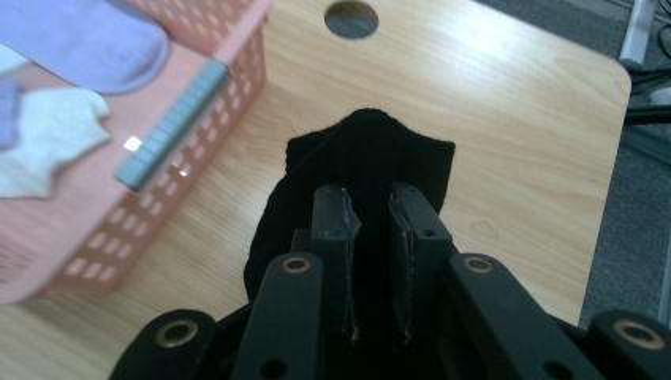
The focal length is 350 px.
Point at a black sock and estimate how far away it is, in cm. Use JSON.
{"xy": [372, 155], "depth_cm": 10.0}
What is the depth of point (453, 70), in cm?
29.8
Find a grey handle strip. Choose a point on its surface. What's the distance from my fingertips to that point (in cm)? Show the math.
Where the fingertips would meet: pixel (362, 209), depth ≈ 11.2 cm
Grey handle strip: pixel (170, 125), depth ≈ 16.8 cm
Forward = object depth − fingertip depth = 16.8 − 11.2 = 5.6 cm
Right of the fingertips ≈ -9.0 cm
Down from the fingertips ≈ -3.8 cm
Straight-line distance = √(forward² + right² + down²) = √(5.6² + (-9.0)² + (-3.8)²) = 11.3 cm
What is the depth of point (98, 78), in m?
0.265
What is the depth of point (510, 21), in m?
0.323
